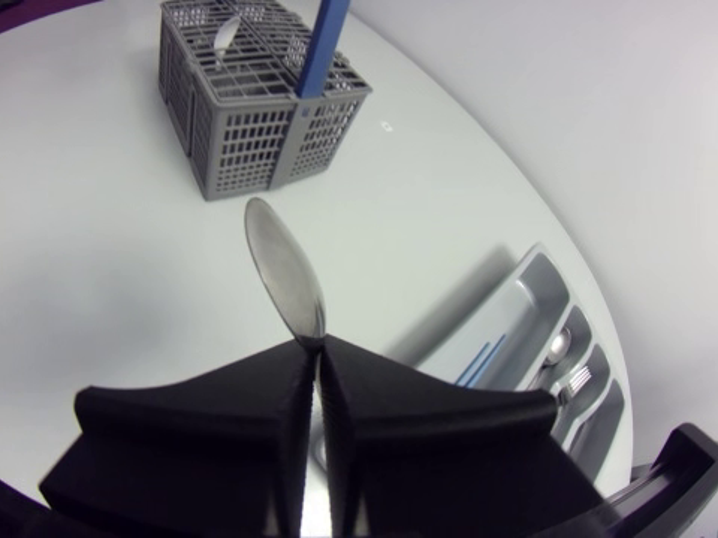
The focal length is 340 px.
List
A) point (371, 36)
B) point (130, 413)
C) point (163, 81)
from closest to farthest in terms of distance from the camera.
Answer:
point (130, 413) < point (163, 81) < point (371, 36)

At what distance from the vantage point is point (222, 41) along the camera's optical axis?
0.724ft

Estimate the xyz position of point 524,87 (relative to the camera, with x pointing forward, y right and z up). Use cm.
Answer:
(52.3, 32.3, 33.4)

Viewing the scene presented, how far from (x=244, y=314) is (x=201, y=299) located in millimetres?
38

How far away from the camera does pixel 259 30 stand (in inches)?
10.28

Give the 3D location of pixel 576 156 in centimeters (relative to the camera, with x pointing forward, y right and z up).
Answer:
(51.3, 41.0, 20.0)

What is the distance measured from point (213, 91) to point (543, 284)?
0.429 metres

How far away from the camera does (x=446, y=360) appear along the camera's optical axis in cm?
32.3

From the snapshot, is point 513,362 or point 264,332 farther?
point 513,362

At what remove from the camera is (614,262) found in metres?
0.534

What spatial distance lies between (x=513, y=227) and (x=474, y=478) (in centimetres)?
51.1

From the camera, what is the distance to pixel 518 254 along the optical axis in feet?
1.507

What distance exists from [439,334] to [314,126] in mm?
231

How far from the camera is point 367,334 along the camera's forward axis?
0.302 metres

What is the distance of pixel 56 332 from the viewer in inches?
7.19

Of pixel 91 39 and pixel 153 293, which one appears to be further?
pixel 91 39

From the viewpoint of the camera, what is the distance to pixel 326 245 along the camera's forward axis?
1.074ft
